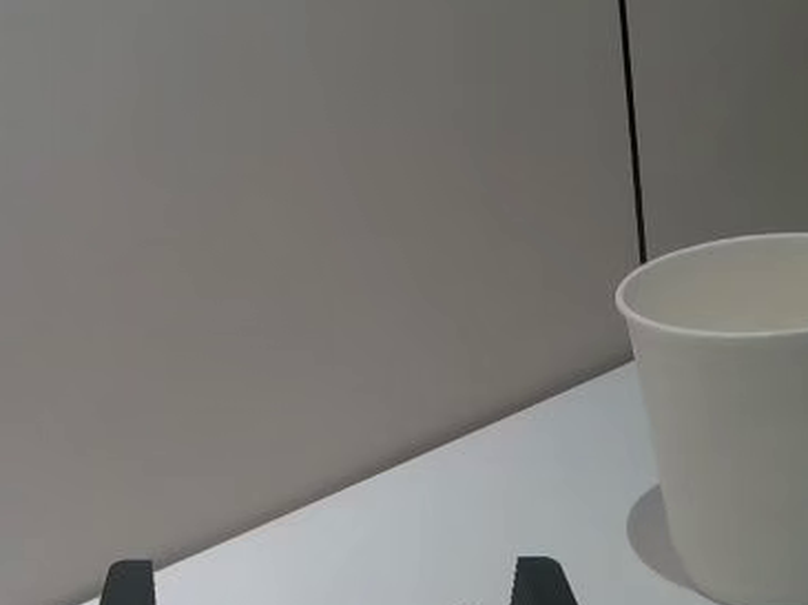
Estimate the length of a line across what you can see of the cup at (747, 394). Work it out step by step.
Physical span ~ 13.1 cm
Opposite edges: (705, 592), (782, 234)
Span in pixels = sqrt((782 - 705)**2 + (592 - 234)**2) = 366 px
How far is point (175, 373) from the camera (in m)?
0.397
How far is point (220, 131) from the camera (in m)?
0.369
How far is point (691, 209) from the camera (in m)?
0.485
